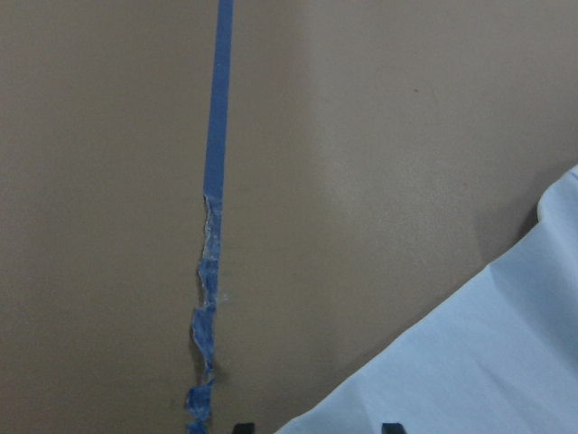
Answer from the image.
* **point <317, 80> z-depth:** 25.8 cm.
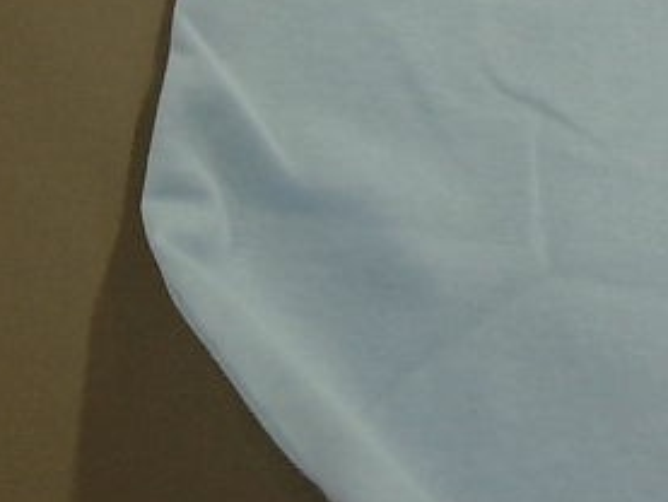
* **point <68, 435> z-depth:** 21.6 cm.
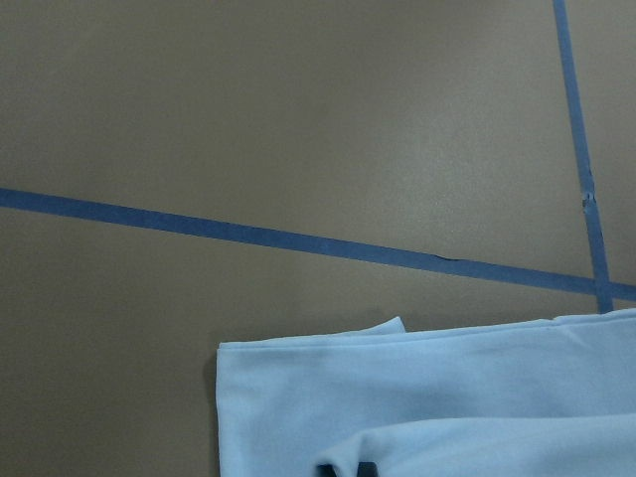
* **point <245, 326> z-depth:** 22.6 cm.
